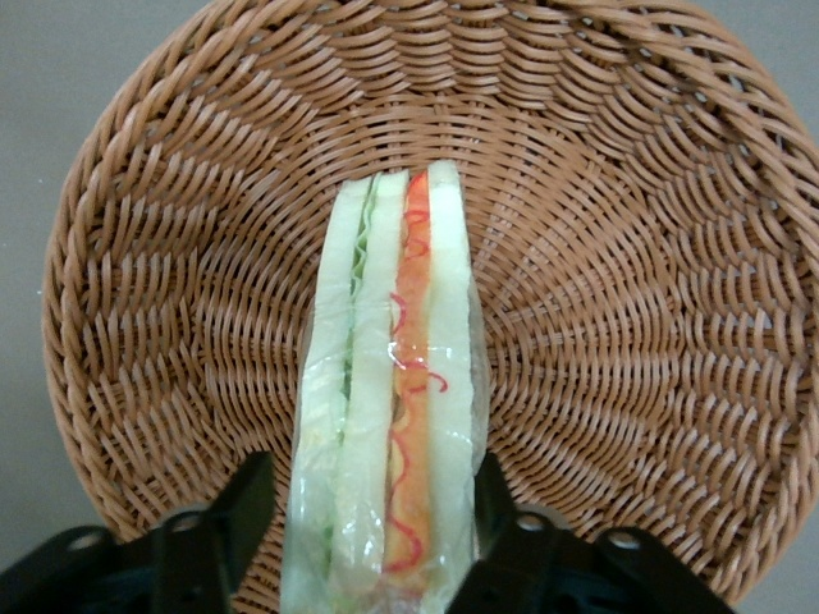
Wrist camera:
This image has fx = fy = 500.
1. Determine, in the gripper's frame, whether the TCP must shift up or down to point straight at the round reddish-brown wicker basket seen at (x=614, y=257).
Up.
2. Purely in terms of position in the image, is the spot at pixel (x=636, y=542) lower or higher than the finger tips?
Lower.
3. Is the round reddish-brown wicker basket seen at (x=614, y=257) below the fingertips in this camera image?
No.
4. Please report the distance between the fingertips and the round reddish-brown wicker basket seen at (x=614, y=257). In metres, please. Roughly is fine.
0.13 m.
